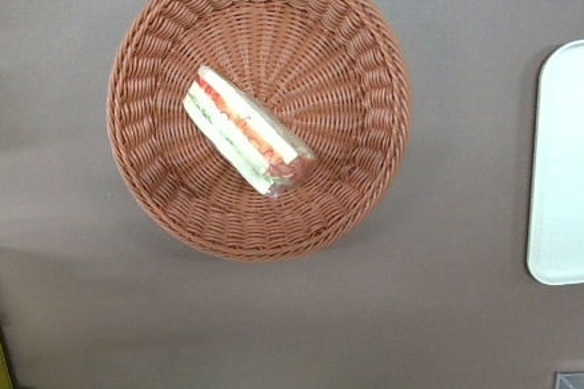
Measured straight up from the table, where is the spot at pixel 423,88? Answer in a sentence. Relative to the table, the height of the spot at pixel 423,88 is 0.0 cm.
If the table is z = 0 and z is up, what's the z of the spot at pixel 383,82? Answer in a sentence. Measured up from the table, the spot at pixel 383,82 is at 4.5 cm.
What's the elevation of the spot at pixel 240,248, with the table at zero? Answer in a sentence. Measured up from the table, the spot at pixel 240,248 is at 5.0 cm.
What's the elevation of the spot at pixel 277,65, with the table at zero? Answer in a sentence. Relative to the table, the height of the spot at pixel 277,65 is 1.9 cm.
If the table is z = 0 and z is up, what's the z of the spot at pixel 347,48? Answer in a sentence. Measured up from the table, the spot at pixel 347,48 is at 1.7 cm.
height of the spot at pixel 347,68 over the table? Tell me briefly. The spot at pixel 347,68 is 1.6 cm above the table.
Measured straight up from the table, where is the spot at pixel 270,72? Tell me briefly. The spot at pixel 270,72 is 1.9 cm above the table.
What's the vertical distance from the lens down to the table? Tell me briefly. The lens's height over the table is 56.4 cm.
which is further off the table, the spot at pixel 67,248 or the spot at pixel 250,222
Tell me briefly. The one that's higher is the spot at pixel 250,222.
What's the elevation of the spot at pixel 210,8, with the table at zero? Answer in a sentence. Measured up from the table, the spot at pixel 210,8 is at 1.9 cm.
